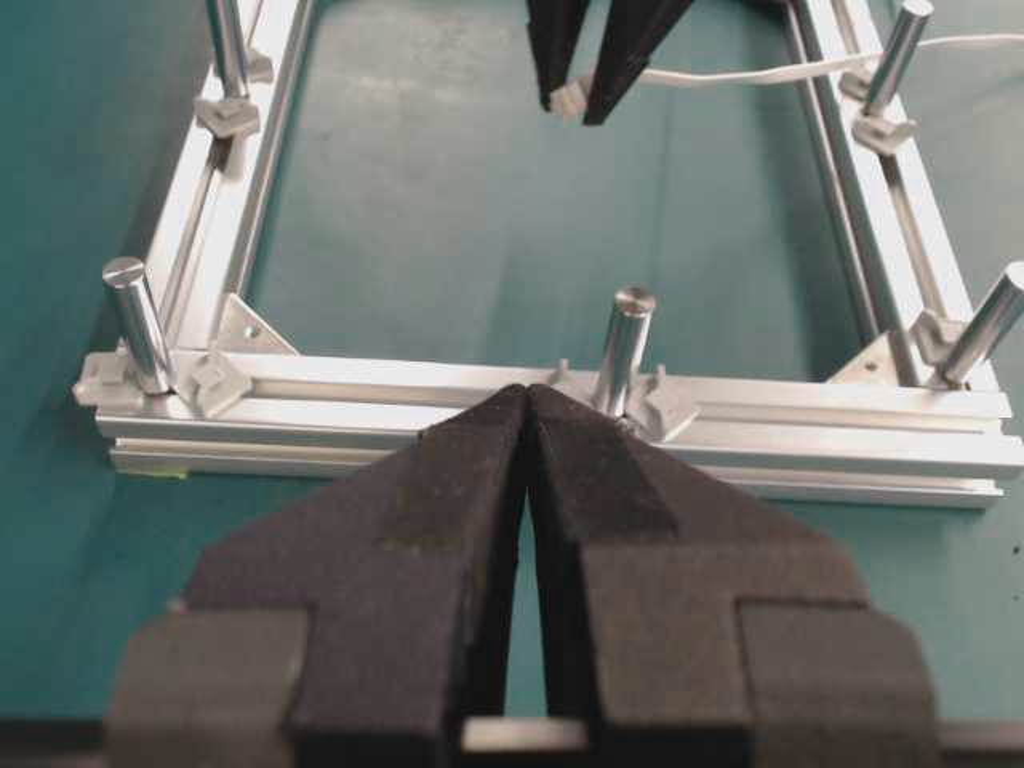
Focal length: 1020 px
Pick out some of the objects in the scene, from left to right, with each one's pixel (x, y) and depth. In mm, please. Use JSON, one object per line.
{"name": "metal cylindrical peg", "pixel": [125, 280], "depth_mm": 286}
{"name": "metal cylindrical peg", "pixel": [231, 55], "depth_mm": 400}
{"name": "metal cylindrical peg", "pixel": [634, 308], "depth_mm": 293}
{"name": "metal cylindrical peg", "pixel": [901, 36], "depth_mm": 401}
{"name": "silver aluminum frame", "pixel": [904, 437], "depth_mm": 340}
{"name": "metal cylindrical peg", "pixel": [1004, 306], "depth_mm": 318}

